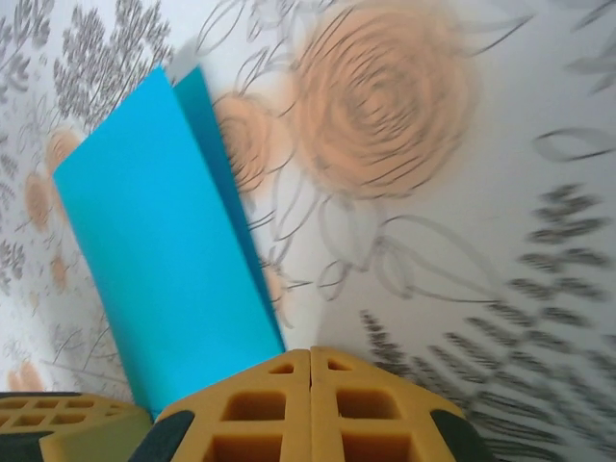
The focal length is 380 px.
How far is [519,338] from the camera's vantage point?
0.066 metres

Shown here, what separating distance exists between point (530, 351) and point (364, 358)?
0.035m

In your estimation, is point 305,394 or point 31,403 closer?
point 305,394

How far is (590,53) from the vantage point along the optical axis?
5.4cm

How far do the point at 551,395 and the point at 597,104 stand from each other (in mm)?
48

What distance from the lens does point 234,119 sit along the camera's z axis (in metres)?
0.099

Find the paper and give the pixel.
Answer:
(165,261)

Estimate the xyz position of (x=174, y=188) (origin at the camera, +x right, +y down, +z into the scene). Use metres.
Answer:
(-0.042, -0.013, 0.117)

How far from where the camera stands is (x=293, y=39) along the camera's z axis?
0.084 meters

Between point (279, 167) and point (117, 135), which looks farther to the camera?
point (117, 135)

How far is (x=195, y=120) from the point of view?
0.107 metres

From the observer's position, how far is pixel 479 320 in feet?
0.229

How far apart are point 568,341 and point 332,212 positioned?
5.0 cm

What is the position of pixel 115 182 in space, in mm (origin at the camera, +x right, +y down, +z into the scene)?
(-71, -18, 138)

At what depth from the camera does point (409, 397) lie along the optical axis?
6.8 cm

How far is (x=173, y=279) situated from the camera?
0.416ft

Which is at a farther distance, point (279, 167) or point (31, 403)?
point (31, 403)

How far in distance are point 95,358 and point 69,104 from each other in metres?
0.115
